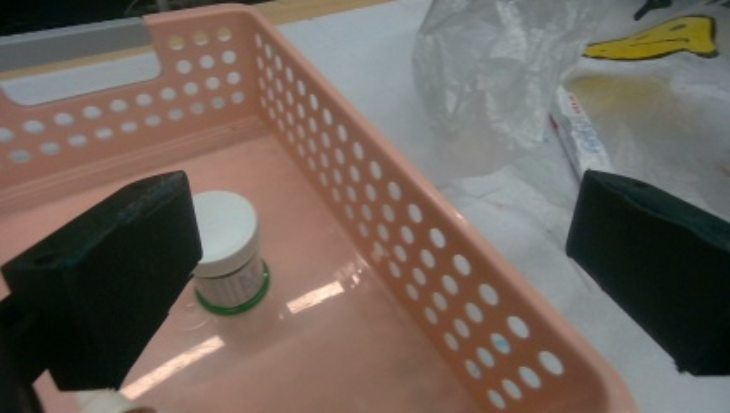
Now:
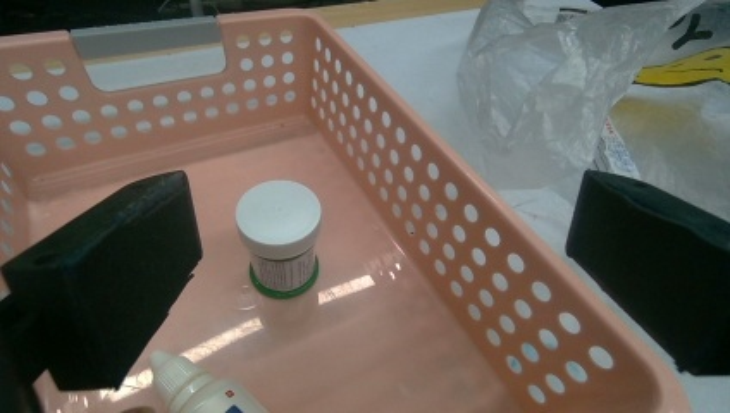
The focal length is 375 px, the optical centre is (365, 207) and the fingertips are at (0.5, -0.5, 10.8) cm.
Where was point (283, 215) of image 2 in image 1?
[216, 229]
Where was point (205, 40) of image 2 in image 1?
[134, 44]
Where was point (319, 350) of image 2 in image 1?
[270, 366]
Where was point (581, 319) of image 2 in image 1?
[528, 322]
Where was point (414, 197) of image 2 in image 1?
[362, 197]
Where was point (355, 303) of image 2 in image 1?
[308, 313]
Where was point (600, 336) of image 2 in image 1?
[547, 340]
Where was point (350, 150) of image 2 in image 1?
[301, 151]
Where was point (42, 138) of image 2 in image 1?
out of view
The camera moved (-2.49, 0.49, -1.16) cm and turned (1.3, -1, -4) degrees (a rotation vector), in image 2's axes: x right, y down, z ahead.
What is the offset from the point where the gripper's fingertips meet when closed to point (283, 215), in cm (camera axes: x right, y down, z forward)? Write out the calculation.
Same point in image 1: (216, 229)
Lens distortion: small
Corrected for the turn = (216, 229) rotated by (-1.3, 1, 4) degrees = (222, 227)
Disparity in x = 222 - 283 = -61 px
Pixels from centre = 222 - 365 = -143 px
Depth = (focal length * move right - pixels from centre * move ahead) / disparity = (375 * (-2.49) - (-143) * (-1.16)) / (-61) = (-933.75 - 165.88) / (-61) = -1099.63 / (-61) = 18.0 cm
Right of the camera = (x - centre x) * depth / focal length = (283 - 365) * 18.0 / 375 = -3.9 cm
Down from the camera = (y - centre y) * depth / focal length = (215 - 207) * 18.0 / 375 = 0.4 cm
Offset = (right, down, depth) - fingertips = (-3.9, 0.4, 18.0) - (0.5, -0.5, 10.8) = (-4.4, 0.9, 7.2) cm
Between the fingers? no
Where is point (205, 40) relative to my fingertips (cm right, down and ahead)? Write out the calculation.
Same point in image 1: (134, 44)
Lens distortion: small
Corrected for the turn = (134, 44) rotated by (-1.3, 1, 4) degrees = (156, 40)
Disparity in x = 156 - 205 = -49 px
Pixels from centre = 156 - 365 = -209 px
Depth = (focal length * move right - pixels from centre * move ahead) / disparity = (375 * (-2.49) - (-209) * (-1.16)) / (-49) = (-933.75 - 242.44) / (-49) = -1176.19 / (-49) = 24.0 cm
Right of the camera = (x - centre x) * depth / focal length = (205 - 365) * 24.0 / 375 = -10.2 cm
Down from the camera = (y - centre y) * depth / focal length = (40 - 207) * 24.0 / 375 = -10.7 cm
Offset = (right, down, depth) - fingertips = (-10.2, -10.7, 24.0) - (0.5, -0.5, 10.8) = (-10.7, -10.2, 13.2) cm
Between the fingers? no
